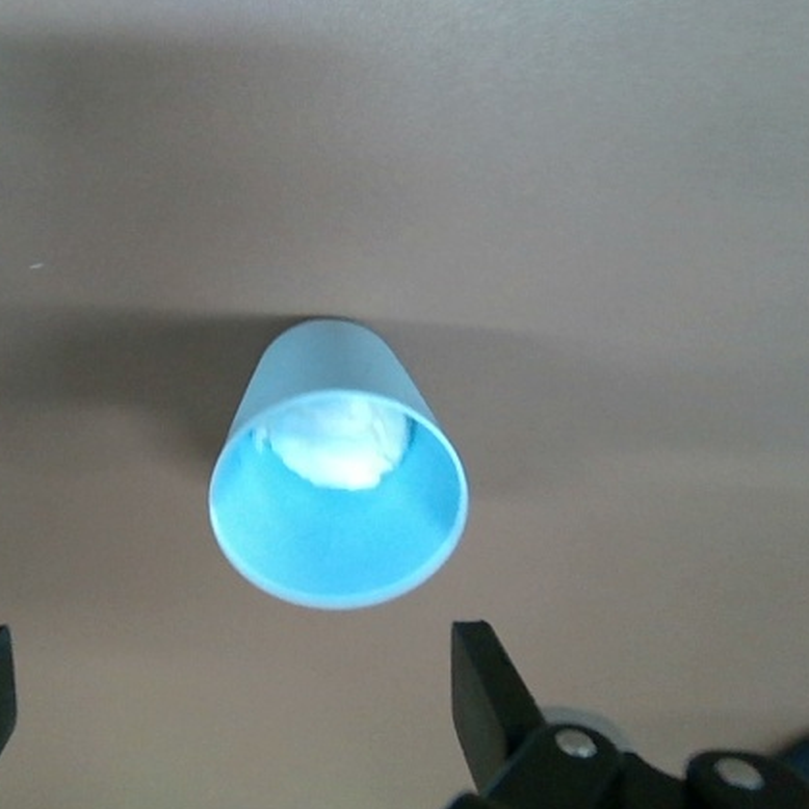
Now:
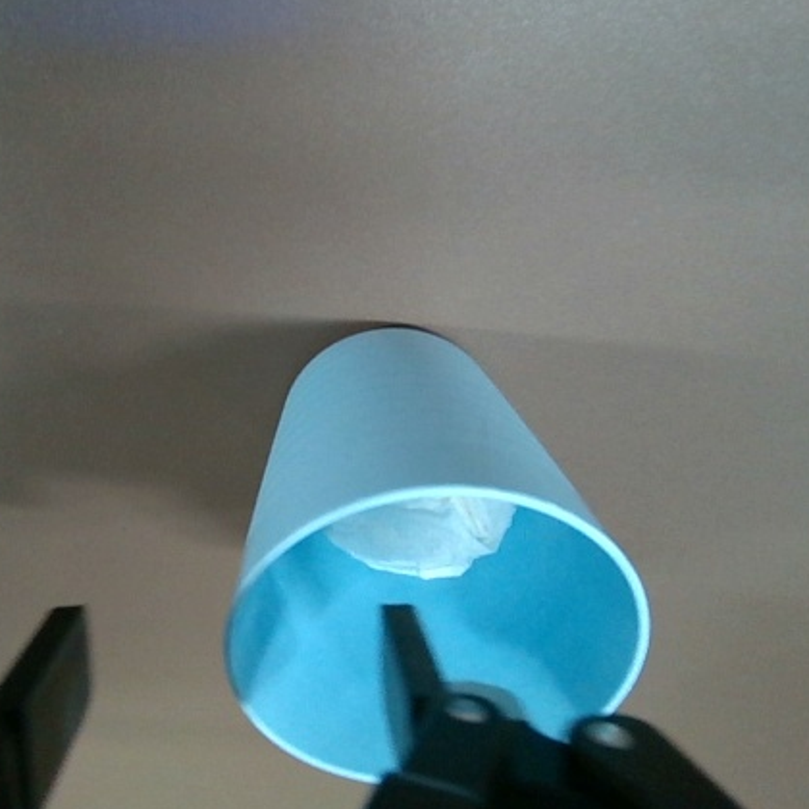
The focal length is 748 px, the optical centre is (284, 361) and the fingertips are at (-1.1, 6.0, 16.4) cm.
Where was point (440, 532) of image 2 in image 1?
[360, 455]
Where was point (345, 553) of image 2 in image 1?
[296, 474]
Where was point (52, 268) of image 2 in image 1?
[98, 281]
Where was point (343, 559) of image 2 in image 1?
[295, 479]
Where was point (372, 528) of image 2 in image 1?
[313, 453]
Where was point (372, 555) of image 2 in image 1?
[315, 475]
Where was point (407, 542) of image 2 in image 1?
[338, 464]
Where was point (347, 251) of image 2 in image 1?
[298, 266]
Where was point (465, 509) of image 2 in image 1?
[374, 438]
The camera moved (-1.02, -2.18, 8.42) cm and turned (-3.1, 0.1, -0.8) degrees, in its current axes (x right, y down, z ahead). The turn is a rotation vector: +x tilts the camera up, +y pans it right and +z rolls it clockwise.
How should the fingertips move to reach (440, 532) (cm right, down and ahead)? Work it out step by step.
Same point in image 1: (360, 455)
Lens distortion: small
Corrected for the turn = (360, 455) rotated by (3.1, -0.1, 0.8) degrees = (357, 415)
Parallax in y = 415 - 532 = -117 px
Pixels from centre = 415 - 361 = 54 px
Depth = (focal length × move down - pixels from centre × move ahead) / parallax = (748 × (-2.18) - 54 × 8.42) / (-117) = (-1630.64 - 454.68) / (-117) = -2085.32 / (-117) = 17.8 cm
Right of the camera = (x - centre x) × depth / focal length = (440 - 284) × 17.8 / 748 = 3.7 cm
Down from the camera = (y - centre y) × depth / focal length = (532 - 361) × 17.8 / 748 = 4.1 cm
Offset = (right, down, depth) - fingertips = (3.7, 4.1, 17.8) - (-1.1, 6.0, 16.4) = (4.8, -1.9, 1.4) cm
Between the fingers? no
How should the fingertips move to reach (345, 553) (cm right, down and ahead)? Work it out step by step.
Same point in image 1: (296, 474)
Lens distortion: small
Corrected for the turn = (296, 474) rotated by (3.1, -0.1, 0.8) degrees = (293, 433)
Parallax in y = 433 - 553 = -120 px
Pixels from centre = 433 - 361 = 72 px
Depth = (focal length × move down - pixels from centre × move ahead) / parallax = (748 × (-2.18) - 72 × 8.42) / (-120) = (-1630.64 - 606.24) / (-120) = -2236.88 / (-120) = 18.6 cm
Right of the camera = (x - centre x) × depth / focal length = (345 - 284) × 18.6 / 748 = 1.5 cm
Down from the camera = (y - centre y) × depth / focal length = (553 - 361) × 18.6 / 748 = 4.8 cm
Offset = (right, down, depth) - fingertips = (1.5, 4.8, 18.6) - (-1.1, 6.0, 16.4) = (2.6, -1.2, 2.2) cm
Between the fingers? no
